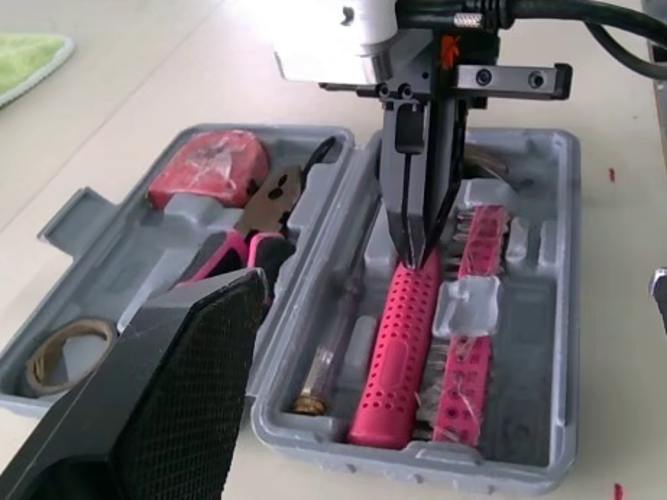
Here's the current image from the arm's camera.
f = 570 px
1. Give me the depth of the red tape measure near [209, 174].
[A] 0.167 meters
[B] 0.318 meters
[B]
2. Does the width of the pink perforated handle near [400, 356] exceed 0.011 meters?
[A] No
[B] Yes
[B]
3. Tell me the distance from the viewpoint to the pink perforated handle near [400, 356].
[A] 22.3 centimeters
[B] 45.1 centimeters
[A]
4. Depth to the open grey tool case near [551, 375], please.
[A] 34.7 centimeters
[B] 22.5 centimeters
[B]
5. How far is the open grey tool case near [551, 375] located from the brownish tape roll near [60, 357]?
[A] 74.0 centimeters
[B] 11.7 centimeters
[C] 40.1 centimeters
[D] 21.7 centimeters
[D]
